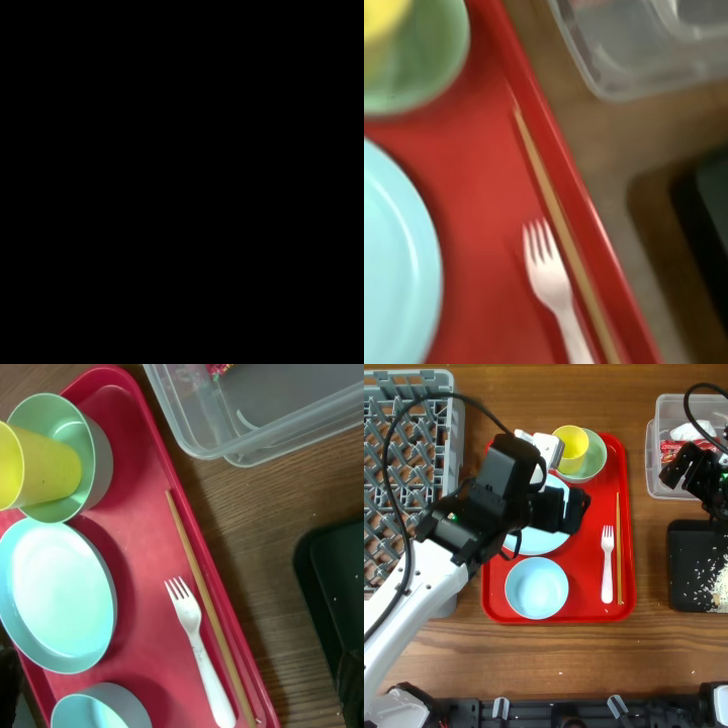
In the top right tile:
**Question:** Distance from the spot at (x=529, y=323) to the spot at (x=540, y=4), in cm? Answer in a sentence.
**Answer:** The real-world distance between the spot at (x=540, y=4) and the spot at (x=529, y=323) is approximately 23.7 centimetres.

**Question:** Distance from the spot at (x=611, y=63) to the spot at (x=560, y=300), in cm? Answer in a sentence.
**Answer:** The real-world distance between the spot at (x=560, y=300) and the spot at (x=611, y=63) is approximately 18.3 centimetres.

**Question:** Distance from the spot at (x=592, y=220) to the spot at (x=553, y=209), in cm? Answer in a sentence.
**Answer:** The real-world distance between the spot at (x=553, y=209) and the spot at (x=592, y=220) is approximately 2.7 centimetres.

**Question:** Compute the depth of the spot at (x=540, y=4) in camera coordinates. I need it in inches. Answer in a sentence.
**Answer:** The spot at (x=540, y=4) has a depth from the camera of 15.5 inches.

